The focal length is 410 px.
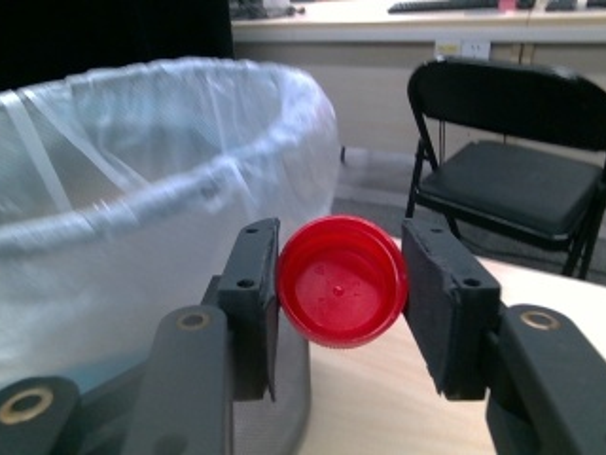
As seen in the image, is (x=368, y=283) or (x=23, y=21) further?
(x=23, y=21)

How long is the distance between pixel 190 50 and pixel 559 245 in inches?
48.93

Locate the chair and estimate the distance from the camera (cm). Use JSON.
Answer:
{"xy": [517, 154], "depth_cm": 120.1}

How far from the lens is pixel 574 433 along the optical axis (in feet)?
0.151

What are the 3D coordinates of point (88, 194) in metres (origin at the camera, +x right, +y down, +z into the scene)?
(-0.169, -0.026, 0.324)

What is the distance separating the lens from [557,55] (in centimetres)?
126.0

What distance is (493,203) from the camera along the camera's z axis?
1010 mm

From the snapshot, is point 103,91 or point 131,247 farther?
point 103,91

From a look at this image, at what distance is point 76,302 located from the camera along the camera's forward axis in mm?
136

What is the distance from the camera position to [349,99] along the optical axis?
5.648 feet

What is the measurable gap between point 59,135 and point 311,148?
224 millimetres

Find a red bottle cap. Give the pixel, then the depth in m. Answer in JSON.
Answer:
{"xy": [339, 283], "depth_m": 0.096}

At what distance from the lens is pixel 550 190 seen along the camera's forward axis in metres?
1.028

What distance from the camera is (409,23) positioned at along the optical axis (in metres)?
1.417

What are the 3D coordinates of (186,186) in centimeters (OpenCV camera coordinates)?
(-4.0, -1.4, 14.2)

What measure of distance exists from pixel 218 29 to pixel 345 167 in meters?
1.035

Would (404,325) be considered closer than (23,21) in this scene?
Yes

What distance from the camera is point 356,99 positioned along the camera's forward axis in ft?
5.593

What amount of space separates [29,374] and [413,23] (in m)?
1.551
